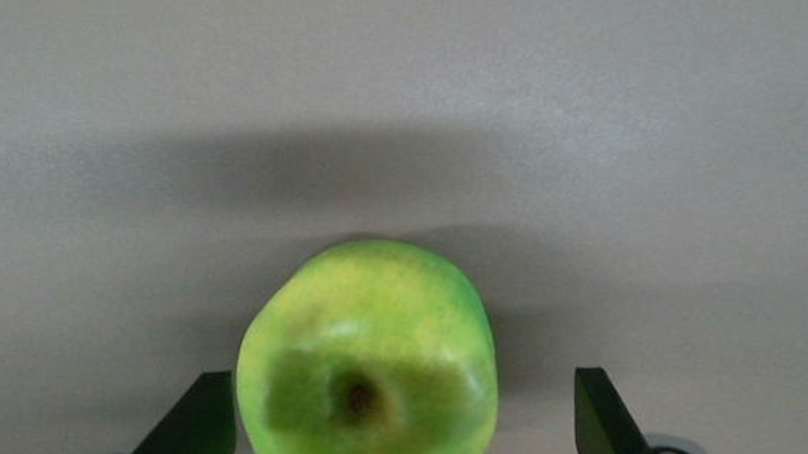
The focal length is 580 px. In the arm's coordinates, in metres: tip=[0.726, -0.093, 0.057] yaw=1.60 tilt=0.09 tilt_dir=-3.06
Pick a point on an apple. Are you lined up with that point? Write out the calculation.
Apple: at (368, 333)
Going straight down, the gripper lands at: (404, 381)
Gap right in the picture ~ -0.011 m
Gap up in the picture ~ 0.014 m
Picture right, in the arm's axes = (cos(yaw), sin(yaw)) = (cos(1.60), sin(1.60)) = (-0.029, 1.000)
Picture up, in the arm's axes = (-sin(yaw), cos(yaw)) = (-1.000, -0.029)
Move = gap right * picture right + gap up * picture up = -0.011 * (-0.029, 1.000) + 0.014 * (-1.000, -0.029) = (-0.014, -0.011) m
Goal = tip + move = (0.726, -0.093) + (-0.014, -0.011) = (0.712, -0.104) m
Length of the move = sqrt((-0.014)**2 + (-0.011)**2) = 0.018 m
Lined up (within 0.02 m)? 0.018 < 0.02, so yes
